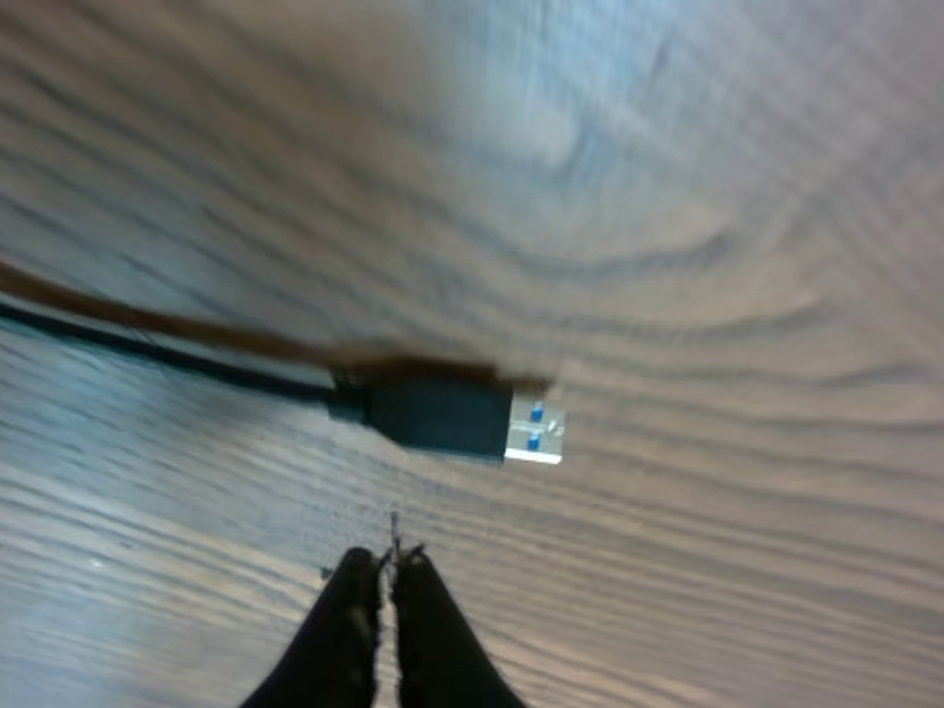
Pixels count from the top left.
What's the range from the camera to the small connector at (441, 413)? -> 0.137 m
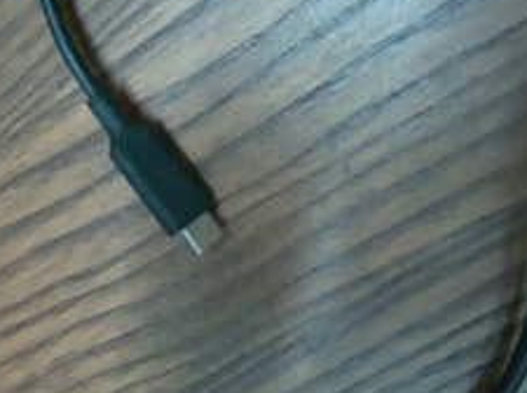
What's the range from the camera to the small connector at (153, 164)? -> 0.166 m
